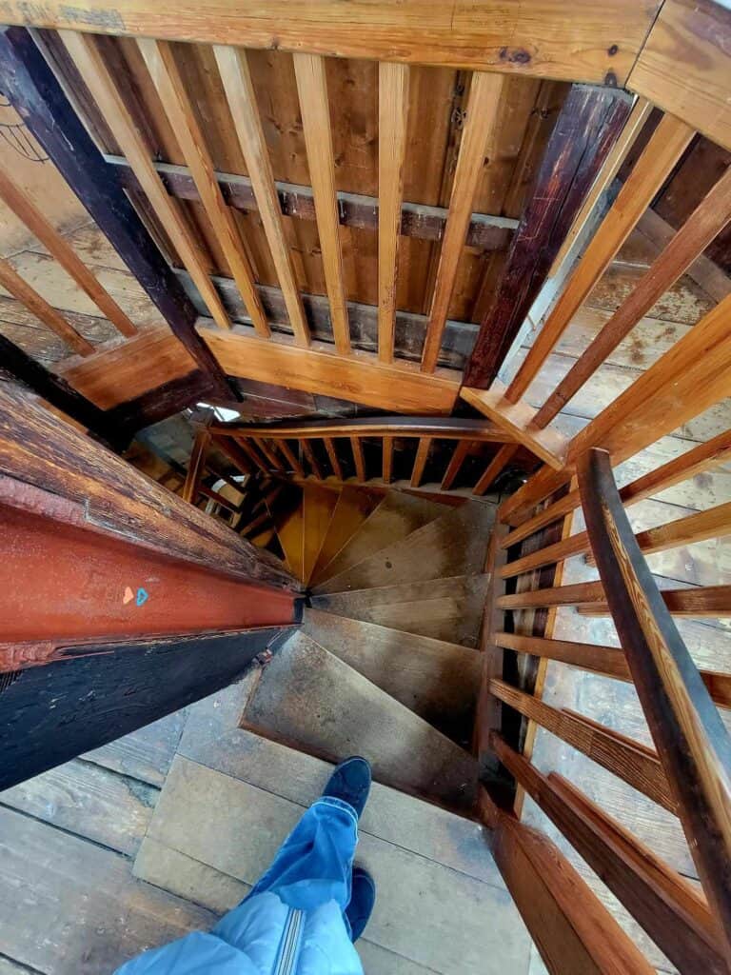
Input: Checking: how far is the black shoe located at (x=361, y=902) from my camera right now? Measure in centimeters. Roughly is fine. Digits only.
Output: 152
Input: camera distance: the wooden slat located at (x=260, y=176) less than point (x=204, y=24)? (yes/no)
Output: no
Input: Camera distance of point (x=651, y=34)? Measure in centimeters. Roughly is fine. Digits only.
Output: 80
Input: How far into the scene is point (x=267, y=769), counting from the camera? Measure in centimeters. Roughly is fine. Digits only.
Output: 171
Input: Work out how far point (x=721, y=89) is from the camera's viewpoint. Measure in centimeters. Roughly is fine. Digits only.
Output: 78
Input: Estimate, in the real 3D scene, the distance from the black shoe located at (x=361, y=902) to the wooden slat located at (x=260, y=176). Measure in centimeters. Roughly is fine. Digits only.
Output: 184
